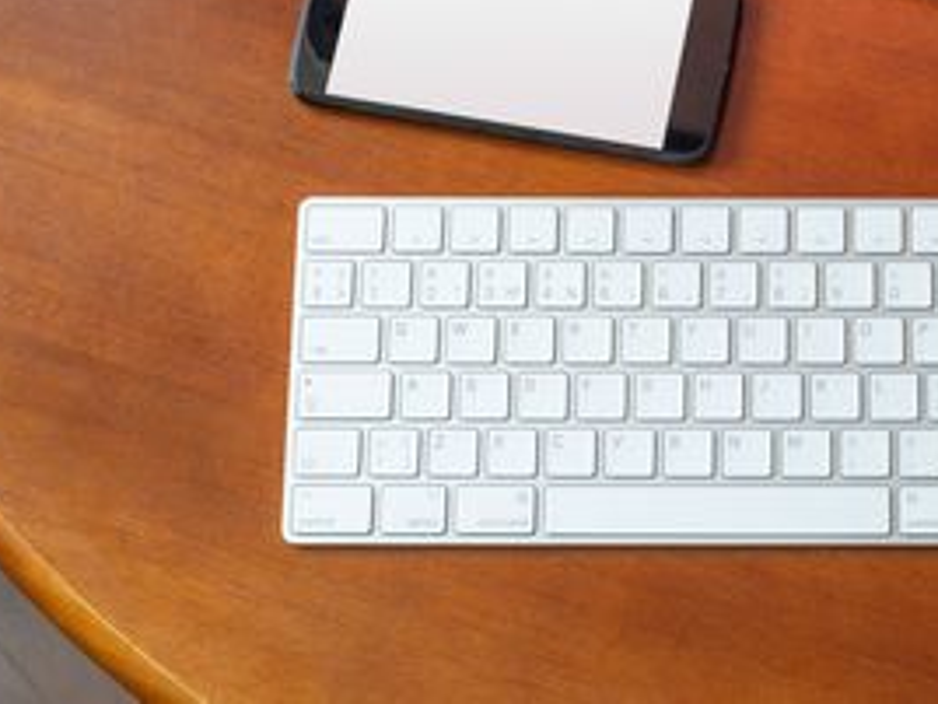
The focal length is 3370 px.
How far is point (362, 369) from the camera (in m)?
1.099
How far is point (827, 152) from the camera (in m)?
1.135
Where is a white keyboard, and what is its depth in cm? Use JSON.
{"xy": [925, 376], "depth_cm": 110.5}
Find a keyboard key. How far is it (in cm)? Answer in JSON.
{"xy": [719, 513], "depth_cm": 108.6}
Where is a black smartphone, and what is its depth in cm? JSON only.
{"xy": [519, 36], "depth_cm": 114.1}
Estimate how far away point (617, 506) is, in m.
1.085
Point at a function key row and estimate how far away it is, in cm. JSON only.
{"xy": [904, 225], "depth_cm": 112.0}
